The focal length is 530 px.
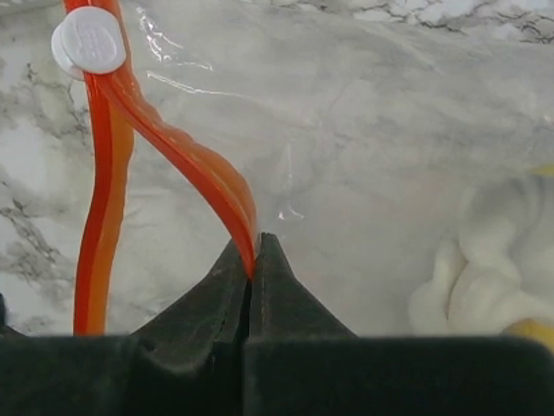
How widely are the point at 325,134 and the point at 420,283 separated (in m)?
0.114

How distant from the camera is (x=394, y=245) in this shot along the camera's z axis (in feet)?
1.114

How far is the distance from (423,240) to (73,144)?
289 millimetres

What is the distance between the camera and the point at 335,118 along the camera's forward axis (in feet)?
1.164

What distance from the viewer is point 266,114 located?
37.3 cm

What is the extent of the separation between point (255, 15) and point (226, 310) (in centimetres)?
32.6

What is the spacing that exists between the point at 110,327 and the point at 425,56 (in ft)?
1.007

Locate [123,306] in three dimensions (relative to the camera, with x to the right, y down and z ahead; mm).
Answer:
(-119, 76, 417)

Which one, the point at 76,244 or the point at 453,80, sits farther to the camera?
the point at 76,244

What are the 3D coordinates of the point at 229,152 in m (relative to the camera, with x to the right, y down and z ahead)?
(-0.034, -0.040, 0.384)

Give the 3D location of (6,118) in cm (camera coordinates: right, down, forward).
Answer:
(-24.1, -8.0, 46.7)

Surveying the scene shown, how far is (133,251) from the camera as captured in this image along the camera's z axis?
0.414 m

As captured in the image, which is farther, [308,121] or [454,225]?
[308,121]

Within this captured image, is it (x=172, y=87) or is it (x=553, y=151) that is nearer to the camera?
(x=553, y=151)

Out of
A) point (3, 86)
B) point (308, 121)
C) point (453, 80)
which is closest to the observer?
point (453, 80)

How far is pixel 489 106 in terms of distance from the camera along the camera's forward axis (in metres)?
0.318

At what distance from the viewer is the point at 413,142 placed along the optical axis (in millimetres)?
336

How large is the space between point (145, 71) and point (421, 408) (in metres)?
0.412

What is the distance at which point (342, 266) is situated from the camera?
1.156ft

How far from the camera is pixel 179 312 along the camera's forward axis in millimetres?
91

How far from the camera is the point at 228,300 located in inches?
3.80

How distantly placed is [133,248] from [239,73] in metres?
0.157

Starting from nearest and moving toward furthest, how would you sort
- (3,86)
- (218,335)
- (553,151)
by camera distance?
1. (218,335)
2. (553,151)
3. (3,86)
